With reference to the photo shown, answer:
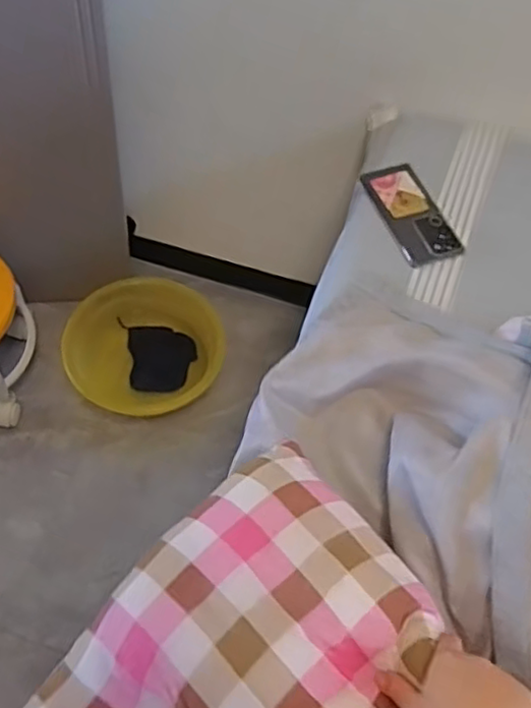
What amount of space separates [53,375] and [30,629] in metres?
0.46

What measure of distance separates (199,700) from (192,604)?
70mm

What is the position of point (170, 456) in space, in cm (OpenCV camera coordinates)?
(-17.4, 18.8, 119.5)

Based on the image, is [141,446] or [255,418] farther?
[141,446]

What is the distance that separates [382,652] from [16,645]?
697mm

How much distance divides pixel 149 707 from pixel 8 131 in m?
1.07

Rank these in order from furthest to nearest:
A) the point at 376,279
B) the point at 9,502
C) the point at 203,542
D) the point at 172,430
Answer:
the point at 172,430
the point at 9,502
the point at 376,279
the point at 203,542

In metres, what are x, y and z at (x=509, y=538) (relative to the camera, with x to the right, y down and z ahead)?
(0.197, 0.153, 0.564)

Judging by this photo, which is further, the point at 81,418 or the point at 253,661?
the point at 81,418

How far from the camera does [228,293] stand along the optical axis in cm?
139.8

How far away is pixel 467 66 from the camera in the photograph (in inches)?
52.61

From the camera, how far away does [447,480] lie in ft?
1.95

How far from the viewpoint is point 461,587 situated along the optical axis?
0.60m

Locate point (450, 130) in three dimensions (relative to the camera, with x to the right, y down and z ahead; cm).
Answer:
(25.6, -31.2, 101.2)

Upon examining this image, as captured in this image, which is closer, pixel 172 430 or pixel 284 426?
pixel 284 426

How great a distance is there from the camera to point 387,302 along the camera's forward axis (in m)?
0.83

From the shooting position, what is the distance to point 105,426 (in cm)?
122.3

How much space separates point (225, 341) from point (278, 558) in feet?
2.45

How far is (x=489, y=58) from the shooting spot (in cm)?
131.4

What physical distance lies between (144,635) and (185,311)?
2.757 feet

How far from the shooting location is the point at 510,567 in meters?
0.56

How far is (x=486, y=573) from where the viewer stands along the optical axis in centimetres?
57.7

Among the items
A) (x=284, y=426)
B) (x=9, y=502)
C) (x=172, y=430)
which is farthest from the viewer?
(x=172, y=430)
